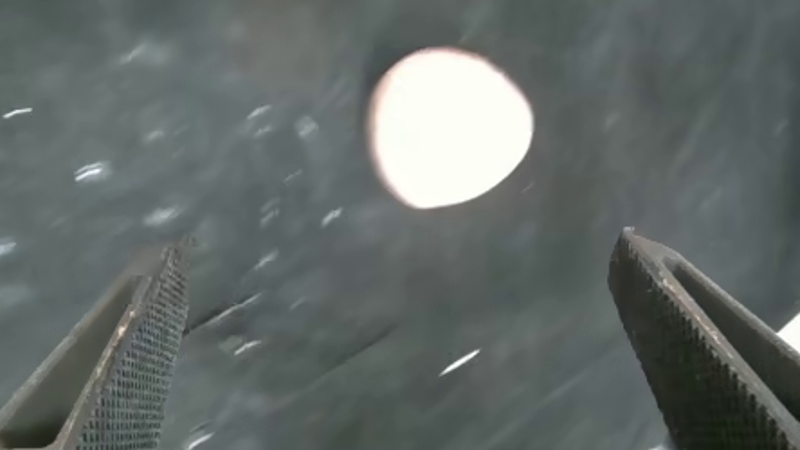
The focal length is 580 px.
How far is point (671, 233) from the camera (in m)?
0.406
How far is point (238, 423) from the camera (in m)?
0.263
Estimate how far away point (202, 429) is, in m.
0.254
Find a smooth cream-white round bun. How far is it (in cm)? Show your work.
Position in the image: (453, 119)
Edge pixels: (385, 185), (500, 70)
Size in the image = √((500 - 385)² + (185 - 70)²) = 163 px
Actual size ≈ 7.1 cm
Depth = focal length × actual size / size in the image = 580 × 7.1 / 163 = 25.3 cm
